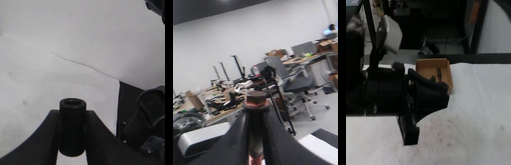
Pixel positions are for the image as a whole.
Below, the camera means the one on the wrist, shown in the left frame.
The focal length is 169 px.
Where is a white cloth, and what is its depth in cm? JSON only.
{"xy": [26, 89], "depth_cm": 55.3}
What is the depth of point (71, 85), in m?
0.625
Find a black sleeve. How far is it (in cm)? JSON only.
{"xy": [71, 134], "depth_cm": 10.3}
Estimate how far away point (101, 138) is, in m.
0.081
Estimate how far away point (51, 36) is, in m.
0.693
